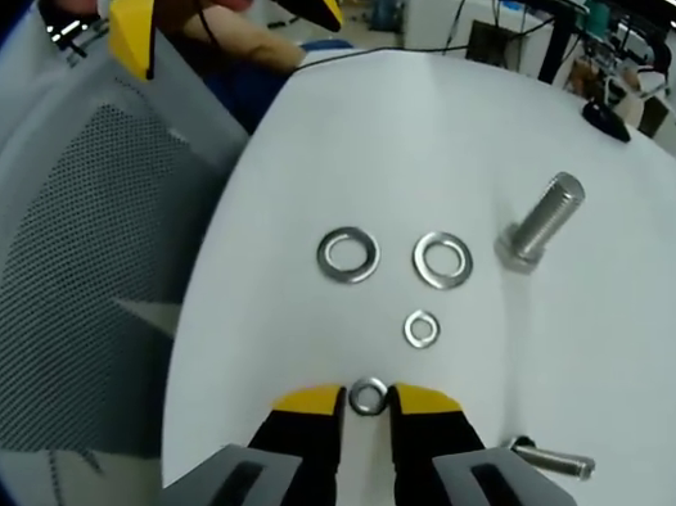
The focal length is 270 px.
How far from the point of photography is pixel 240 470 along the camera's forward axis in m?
0.05

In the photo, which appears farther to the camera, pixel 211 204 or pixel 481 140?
pixel 211 204

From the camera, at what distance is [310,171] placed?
0.640 feet

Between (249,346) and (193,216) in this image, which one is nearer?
(249,346)

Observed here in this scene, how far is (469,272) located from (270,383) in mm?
125

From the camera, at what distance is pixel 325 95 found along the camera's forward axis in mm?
255

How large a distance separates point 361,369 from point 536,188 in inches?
7.49

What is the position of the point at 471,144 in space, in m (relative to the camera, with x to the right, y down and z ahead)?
(0.111, -0.094, 0.200)

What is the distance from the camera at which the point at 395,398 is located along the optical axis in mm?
90

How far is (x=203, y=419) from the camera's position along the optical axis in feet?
0.38

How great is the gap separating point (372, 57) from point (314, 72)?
9.2 cm

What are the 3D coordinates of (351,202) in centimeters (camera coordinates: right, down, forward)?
(0.9, -3.3, 17.6)

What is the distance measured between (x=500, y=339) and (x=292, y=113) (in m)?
0.26

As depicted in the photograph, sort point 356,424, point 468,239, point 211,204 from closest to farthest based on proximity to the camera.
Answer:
point 356,424, point 468,239, point 211,204

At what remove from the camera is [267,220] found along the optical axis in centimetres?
17.6

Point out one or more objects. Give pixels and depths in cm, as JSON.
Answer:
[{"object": "small washer", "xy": [368, 394], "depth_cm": 11.8}, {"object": "small upright bolt", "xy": [551, 460], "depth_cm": 5.7}]

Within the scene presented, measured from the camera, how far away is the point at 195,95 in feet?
0.59

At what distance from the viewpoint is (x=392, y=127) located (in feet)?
0.71
